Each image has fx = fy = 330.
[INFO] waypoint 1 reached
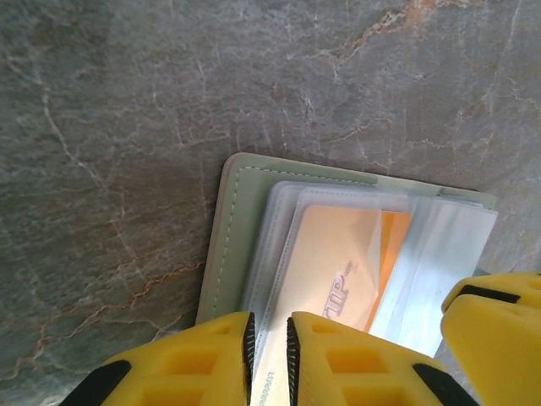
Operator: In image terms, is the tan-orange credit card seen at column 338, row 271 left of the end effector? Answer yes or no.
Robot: no
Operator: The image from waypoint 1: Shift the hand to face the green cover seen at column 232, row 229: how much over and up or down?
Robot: 0.4 inches left; 1.0 inches up
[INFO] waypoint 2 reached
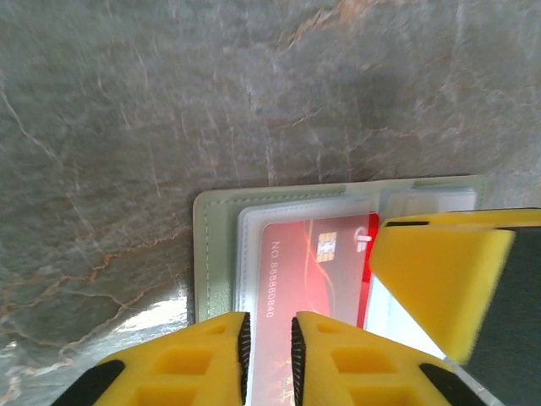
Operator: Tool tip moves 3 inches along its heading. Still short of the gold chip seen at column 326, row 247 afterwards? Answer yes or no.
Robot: no
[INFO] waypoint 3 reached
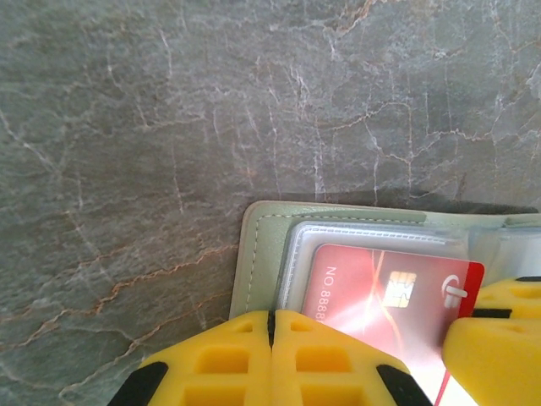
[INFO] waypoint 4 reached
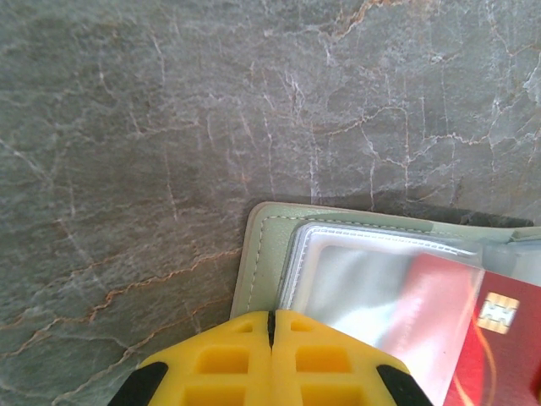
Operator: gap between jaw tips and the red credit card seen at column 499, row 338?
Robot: 2.7 inches
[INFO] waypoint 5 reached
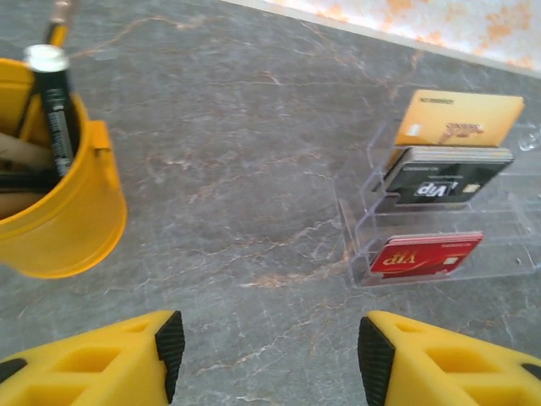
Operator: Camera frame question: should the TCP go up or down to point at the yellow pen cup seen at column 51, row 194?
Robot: up
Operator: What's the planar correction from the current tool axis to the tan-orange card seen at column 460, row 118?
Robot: 5.0 inches right; 1.0 inches up
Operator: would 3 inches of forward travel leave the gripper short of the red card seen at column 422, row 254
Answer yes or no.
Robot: yes
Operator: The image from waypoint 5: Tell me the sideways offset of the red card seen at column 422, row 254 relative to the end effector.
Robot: 4.7 inches right
